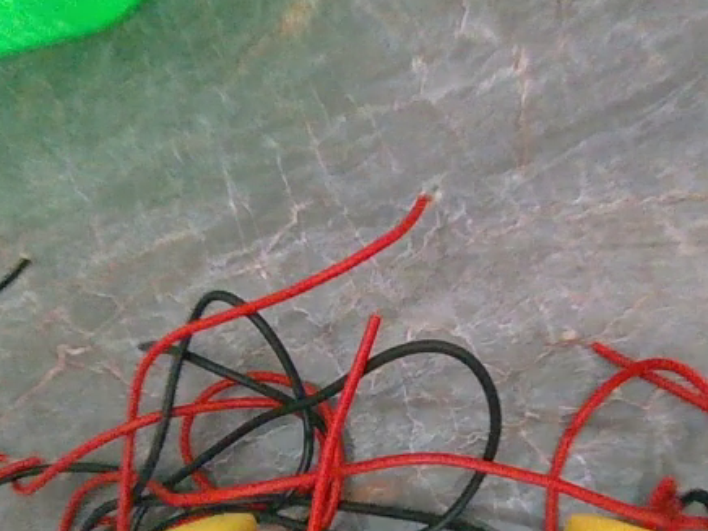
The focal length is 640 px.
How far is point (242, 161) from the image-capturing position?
0.234 meters

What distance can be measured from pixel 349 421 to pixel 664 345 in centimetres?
9.8

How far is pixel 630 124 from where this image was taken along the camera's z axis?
0.187 meters

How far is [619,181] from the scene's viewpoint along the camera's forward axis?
18.6 centimetres

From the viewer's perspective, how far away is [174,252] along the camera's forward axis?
0.777 ft

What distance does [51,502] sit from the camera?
0.237 metres

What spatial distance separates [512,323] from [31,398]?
18.3 centimetres

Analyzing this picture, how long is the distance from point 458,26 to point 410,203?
0.202 ft

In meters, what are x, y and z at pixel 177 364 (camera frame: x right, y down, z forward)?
(-0.056, 0.032, 0.206)

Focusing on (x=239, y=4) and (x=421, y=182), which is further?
(x=239, y=4)

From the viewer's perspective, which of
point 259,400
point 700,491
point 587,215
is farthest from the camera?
point 259,400

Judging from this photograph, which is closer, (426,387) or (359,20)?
(426,387)

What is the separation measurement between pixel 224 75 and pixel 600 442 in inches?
7.16

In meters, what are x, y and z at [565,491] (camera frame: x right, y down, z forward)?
(0.056, 0.059, 0.159)

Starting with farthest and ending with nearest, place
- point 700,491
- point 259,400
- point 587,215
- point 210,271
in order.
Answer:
point 210,271, point 259,400, point 587,215, point 700,491

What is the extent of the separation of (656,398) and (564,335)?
31 millimetres

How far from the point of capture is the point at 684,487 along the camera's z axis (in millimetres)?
164

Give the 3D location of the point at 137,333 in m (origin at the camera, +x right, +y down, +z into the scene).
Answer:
(-0.078, 0.025, 0.236)

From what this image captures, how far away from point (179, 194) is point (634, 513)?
184 mm

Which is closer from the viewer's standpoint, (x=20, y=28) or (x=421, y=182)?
(x=421, y=182)

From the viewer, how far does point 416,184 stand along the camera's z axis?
20.8 cm

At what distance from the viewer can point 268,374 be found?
0.212 metres

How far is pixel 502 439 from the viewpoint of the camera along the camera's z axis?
0.603ft
